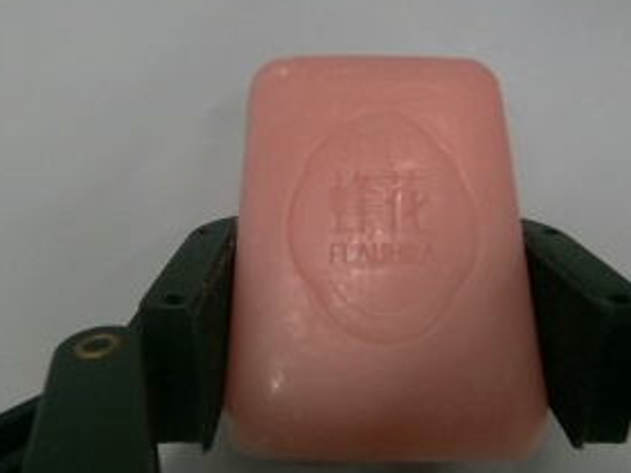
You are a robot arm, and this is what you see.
<question>How far is the spot at column 384, row 260 from me, looking through this camera?</question>
<answer>74 mm</answer>
<question>Along the viewing direction, how far away is the spot at column 312, row 248?</question>
<answer>75 mm</answer>
<question>For my depth test, please say which of the spot at column 411, row 395 and the spot at column 14, row 357 is the farther object.</question>
<answer>the spot at column 14, row 357</answer>
<question>The spot at column 467, row 179 is how far from the camera?</question>
<answer>79 mm</answer>
<question>What depth would a depth sensor at the camera report for the spot at column 370, row 375?</question>
<answer>71 mm</answer>
<question>i need the depth for the spot at column 197, row 354</question>
<answer>69 mm</answer>
<question>Not the pixel distance, the real one: how far is the spot at column 384, row 260 from the spot at column 411, row 395?</question>
<answer>20 mm</answer>
